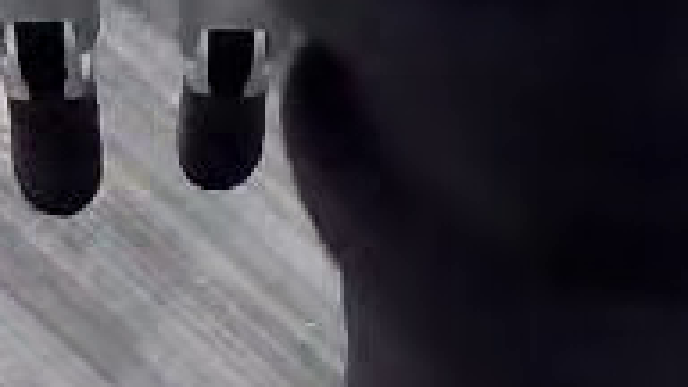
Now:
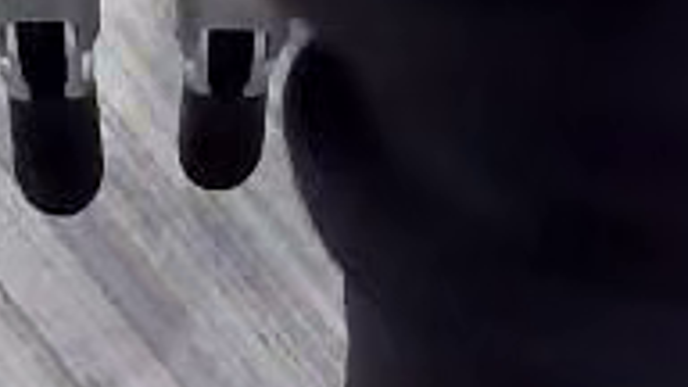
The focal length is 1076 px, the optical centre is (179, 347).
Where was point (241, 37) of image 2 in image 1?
on the gripper
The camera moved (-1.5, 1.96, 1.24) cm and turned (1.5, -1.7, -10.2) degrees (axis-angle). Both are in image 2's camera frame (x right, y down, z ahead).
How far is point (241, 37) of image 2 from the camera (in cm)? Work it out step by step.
Same point in image 1: it moves with the camera, so can't triangulate
Depth ≈ 15.8 cm
